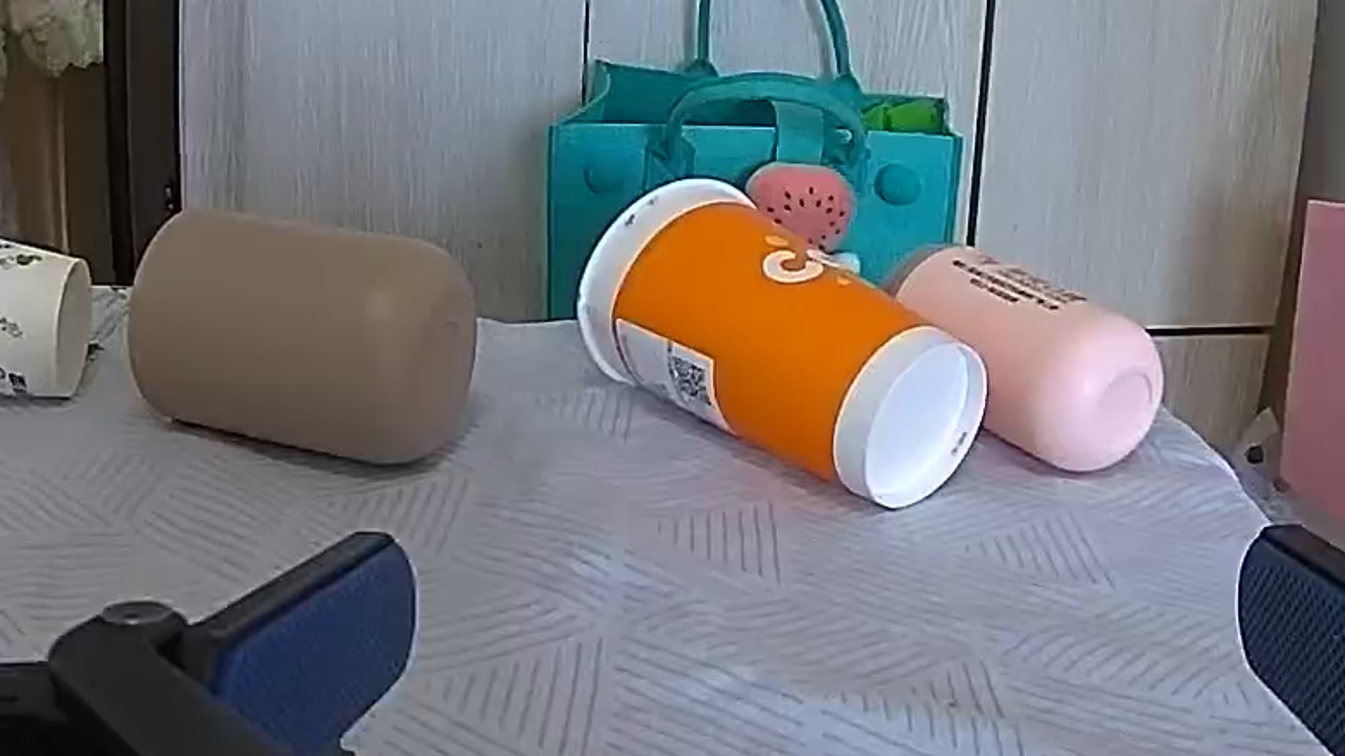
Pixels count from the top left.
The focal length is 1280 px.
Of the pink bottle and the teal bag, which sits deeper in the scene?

the teal bag

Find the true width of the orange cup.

2.6 inches

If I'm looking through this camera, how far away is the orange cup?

17.2 inches

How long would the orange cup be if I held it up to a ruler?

6.0 inches

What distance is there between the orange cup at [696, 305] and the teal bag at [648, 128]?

17.8 inches

